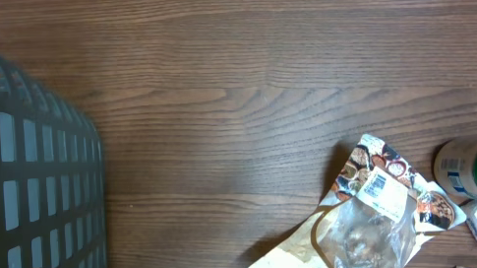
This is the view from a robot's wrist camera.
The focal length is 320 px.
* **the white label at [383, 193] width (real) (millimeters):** 48
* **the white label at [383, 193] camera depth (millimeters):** 320
